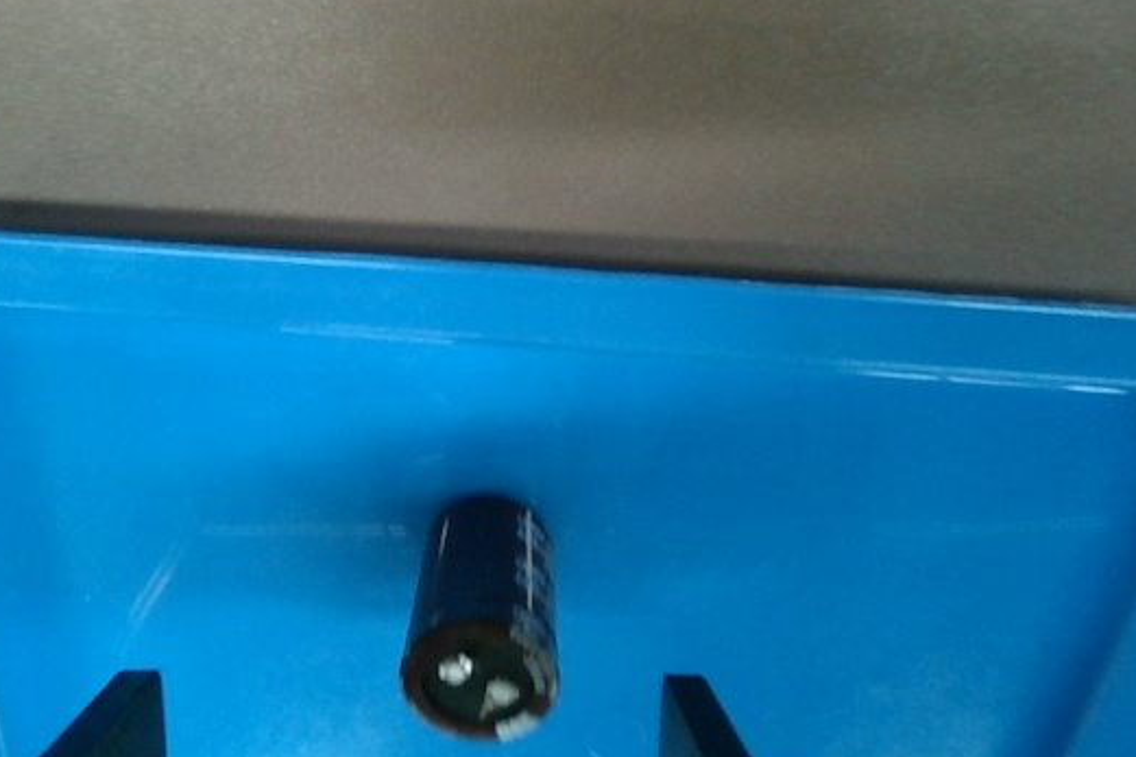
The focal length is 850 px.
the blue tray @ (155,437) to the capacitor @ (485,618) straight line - 91 millimetres
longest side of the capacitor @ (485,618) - 52 millimetres
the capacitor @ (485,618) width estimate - 28 millimetres
